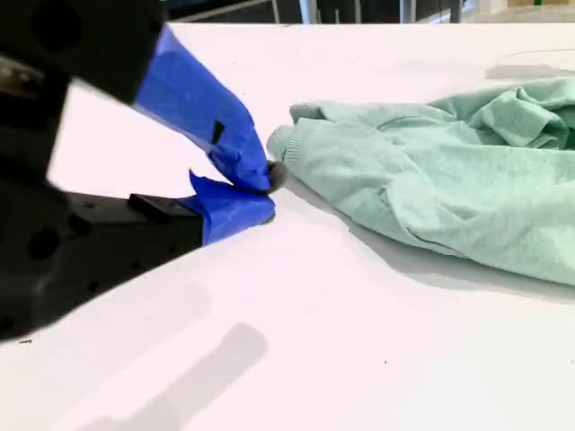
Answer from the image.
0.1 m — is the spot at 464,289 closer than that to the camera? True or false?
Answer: false
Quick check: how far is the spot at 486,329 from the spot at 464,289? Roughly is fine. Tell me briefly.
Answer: About 0.02 m, straight-line.
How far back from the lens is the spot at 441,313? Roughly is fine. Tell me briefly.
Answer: Maybe 0.14 m.
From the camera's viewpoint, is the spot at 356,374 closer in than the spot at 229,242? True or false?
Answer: true
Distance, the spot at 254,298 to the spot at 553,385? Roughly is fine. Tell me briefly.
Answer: roughly 0.10 m
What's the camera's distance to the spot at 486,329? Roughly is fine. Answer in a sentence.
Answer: The spot at 486,329 sits about 0.13 m away.
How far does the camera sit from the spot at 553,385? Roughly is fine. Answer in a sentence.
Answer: I'd say 0.11 m.
